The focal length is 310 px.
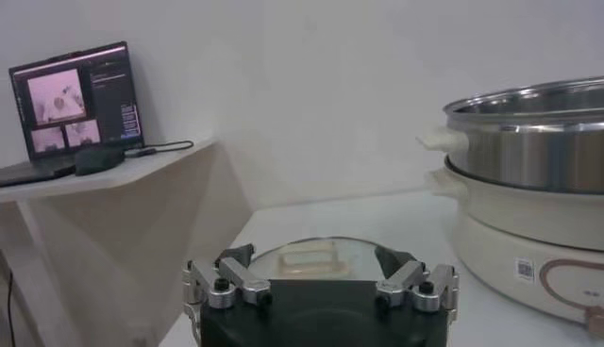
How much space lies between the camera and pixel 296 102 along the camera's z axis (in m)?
0.728

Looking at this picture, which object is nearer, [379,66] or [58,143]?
[379,66]

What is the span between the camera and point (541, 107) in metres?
0.470

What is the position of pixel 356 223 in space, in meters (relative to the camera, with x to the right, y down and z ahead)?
(0.107, 0.098, 0.632)

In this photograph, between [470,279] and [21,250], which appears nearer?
[470,279]

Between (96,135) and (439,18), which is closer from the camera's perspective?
(439,18)

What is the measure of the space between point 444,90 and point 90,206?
991 millimetres

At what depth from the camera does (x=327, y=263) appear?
0.438 metres

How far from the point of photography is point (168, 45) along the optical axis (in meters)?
0.739

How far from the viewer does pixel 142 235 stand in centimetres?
89.0

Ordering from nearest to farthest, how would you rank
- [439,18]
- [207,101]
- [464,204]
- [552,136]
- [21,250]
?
[552,136]
[464,204]
[439,18]
[207,101]
[21,250]

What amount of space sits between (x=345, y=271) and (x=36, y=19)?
958mm

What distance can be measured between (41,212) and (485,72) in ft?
4.101

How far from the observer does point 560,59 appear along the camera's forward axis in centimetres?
61.8

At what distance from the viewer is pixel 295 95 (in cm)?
72.4

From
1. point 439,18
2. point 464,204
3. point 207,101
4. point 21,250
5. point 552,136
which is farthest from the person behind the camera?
point 21,250

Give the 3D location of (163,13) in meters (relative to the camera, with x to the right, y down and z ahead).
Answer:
(-0.328, -0.378, 0.722)

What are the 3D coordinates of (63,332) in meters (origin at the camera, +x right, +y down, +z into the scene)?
(-0.671, 0.441, 0.860)

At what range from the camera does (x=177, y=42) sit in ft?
2.406

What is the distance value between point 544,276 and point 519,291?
3.7 cm

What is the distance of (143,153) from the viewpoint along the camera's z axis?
2.047 feet

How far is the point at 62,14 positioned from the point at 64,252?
2.230 ft

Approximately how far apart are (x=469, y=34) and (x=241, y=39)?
49.4 centimetres
